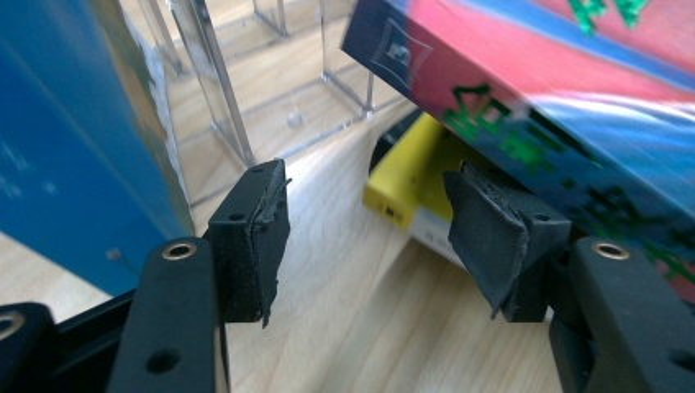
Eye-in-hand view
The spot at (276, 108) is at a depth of 22.5 cm.
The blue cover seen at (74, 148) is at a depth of 8.3 cm.
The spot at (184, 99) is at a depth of 22.7 cm.
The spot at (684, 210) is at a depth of 6.6 cm.
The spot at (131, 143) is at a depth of 12.2 cm.
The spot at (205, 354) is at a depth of 5.0 cm.
